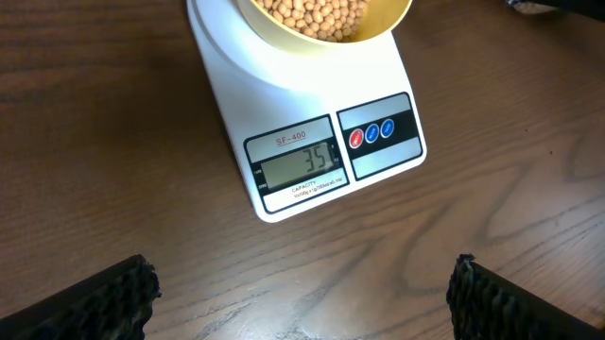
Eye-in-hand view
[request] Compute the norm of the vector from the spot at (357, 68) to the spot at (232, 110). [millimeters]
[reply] It comes to 102 mm.
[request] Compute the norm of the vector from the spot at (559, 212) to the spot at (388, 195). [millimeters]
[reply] It comes to 202 mm.
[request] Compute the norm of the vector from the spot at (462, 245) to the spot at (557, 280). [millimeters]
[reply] It comes to 123 mm.
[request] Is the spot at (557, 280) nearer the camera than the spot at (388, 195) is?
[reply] Nope
